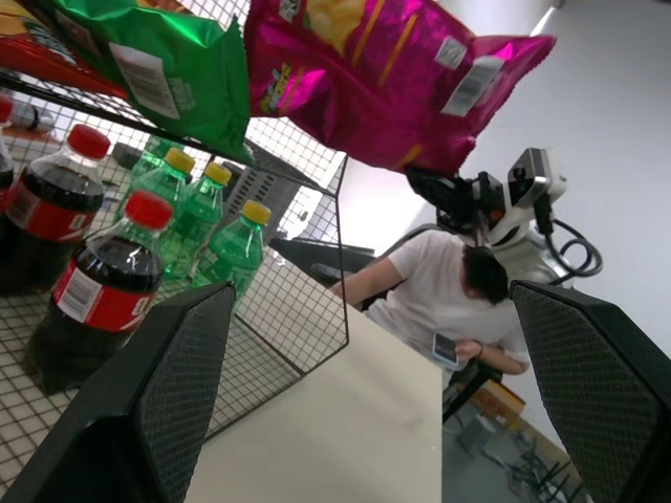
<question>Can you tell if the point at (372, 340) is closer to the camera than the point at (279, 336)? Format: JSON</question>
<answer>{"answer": false}</answer>
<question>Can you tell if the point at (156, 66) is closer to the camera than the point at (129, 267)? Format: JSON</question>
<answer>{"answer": true}</answer>
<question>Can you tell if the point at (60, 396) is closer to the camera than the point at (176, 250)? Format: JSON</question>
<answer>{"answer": true}</answer>
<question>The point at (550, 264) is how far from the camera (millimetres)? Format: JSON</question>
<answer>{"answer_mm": 429}</answer>
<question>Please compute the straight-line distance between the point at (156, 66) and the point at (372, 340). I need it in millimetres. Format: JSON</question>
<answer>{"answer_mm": 627}</answer>
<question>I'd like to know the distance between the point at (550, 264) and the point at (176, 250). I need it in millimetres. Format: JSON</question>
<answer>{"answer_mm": 409}</answer>
